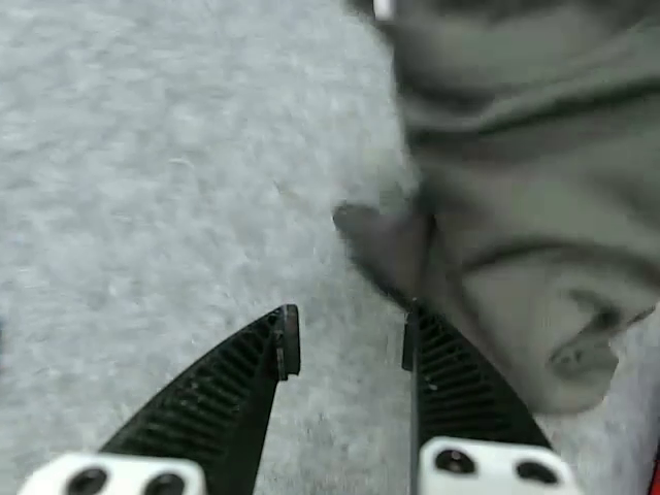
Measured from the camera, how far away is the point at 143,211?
0.736 ft

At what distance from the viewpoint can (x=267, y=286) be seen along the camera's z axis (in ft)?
0.754

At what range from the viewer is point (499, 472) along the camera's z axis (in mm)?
72

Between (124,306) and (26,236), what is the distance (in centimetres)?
5.3

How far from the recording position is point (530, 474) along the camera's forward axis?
0.073 meters

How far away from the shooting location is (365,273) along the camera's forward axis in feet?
0.800

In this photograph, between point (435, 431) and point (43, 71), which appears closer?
point (435, 431)

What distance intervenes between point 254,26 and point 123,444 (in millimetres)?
245

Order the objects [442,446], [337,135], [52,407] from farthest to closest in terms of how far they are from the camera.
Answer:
[337,135], [52,407], [442,446]

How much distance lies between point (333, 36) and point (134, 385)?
8.53 inches

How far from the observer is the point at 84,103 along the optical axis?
0.773 ft

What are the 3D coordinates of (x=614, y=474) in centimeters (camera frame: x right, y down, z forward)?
(15.9, 12.5, 25.0)

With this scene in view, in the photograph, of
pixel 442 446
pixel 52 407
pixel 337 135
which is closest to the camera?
pixel 442 446

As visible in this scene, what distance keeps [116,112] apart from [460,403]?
218 mm

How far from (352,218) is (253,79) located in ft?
0.314

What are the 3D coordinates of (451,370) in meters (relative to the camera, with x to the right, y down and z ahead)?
(0.029, 0.028, 0.101)

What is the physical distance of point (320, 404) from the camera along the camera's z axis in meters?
0.224

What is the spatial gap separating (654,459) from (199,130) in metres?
0.306

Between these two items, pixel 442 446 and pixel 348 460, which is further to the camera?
pixel 348 460

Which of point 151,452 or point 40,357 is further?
point 40,357

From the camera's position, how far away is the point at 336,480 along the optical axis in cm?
21.9

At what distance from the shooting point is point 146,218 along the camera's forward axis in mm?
224

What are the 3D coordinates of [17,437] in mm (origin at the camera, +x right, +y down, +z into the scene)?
(-123, 80, 192)
